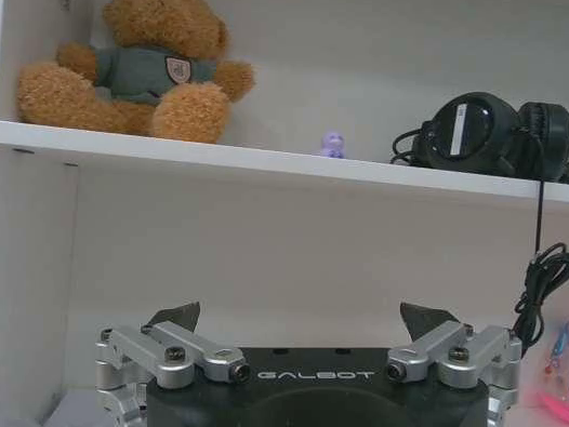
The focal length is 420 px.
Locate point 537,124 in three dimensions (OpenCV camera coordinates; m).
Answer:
(0.277, -0.097, 0.462)

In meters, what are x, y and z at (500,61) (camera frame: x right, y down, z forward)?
(0.348, -0.246, 0.680)

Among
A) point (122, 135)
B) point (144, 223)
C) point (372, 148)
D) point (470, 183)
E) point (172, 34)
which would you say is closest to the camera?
point (122, 135)

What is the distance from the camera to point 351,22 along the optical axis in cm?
63.3

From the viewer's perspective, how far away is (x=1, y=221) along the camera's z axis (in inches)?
14.33

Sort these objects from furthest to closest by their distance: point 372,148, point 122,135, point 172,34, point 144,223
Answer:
1. point 372,148
2. point 144,223
3. point 172,34
4. point 122,135

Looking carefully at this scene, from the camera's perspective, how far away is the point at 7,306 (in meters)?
0.39

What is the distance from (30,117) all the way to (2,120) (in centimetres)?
2.5

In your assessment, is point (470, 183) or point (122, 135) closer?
point (122, 135)

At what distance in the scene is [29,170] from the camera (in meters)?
0.41

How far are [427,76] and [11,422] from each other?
0.69 meters

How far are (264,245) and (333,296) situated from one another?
0.13 metres

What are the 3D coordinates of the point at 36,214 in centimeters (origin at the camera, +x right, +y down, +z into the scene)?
(-25.9, 0.1, 43.8)

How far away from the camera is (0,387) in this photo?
1.271 feet

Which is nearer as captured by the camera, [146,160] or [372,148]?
[146,160]

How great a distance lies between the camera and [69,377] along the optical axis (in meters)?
0.57

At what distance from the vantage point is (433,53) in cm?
65.9

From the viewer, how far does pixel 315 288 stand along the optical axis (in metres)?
0.63

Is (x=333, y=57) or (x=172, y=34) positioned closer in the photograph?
(x=172, y=34)

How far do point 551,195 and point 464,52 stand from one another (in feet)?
1.10

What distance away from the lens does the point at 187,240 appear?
1.960 ft

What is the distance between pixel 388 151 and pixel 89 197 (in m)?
0.44

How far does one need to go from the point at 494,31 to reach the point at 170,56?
515 millimetres
